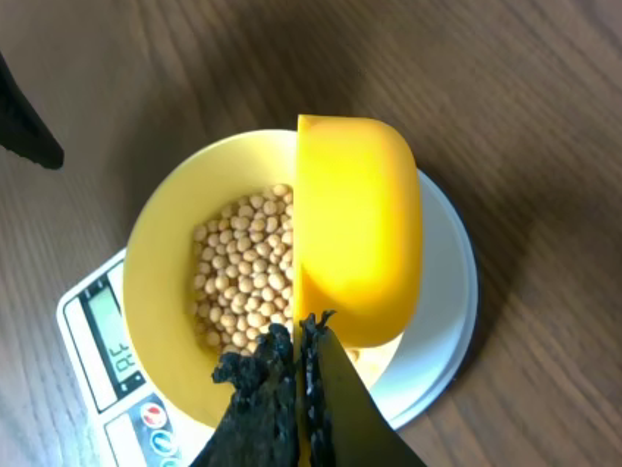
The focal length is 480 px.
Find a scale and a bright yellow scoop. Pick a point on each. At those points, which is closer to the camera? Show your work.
Scale: at (148, 435), depth ≈ 24.3 cm
Bright yellow scoop: at (357, 200), depth ≈ 11.6 cm
Depths: 11.6 < 24.3
Closer to the camera: bright yellow scoop
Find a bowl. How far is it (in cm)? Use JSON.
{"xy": [239, 165], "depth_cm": 21.3}
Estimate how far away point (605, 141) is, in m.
0.242
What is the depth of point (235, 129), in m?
0.303
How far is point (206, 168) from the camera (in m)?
0.210
